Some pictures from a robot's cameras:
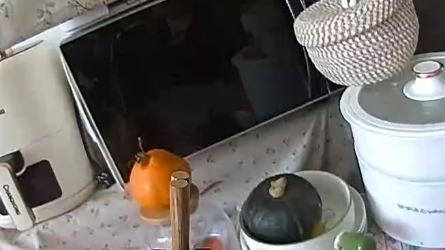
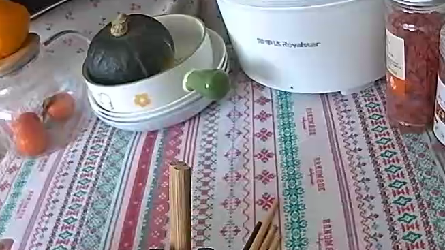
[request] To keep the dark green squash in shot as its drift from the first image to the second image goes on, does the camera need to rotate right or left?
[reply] left
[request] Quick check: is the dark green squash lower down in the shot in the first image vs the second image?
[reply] yes
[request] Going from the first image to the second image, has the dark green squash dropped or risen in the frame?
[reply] risen
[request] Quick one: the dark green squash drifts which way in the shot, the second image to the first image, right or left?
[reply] right
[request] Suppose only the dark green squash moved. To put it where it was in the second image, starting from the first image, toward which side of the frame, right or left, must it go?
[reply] left
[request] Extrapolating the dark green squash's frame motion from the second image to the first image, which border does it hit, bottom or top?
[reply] bottom
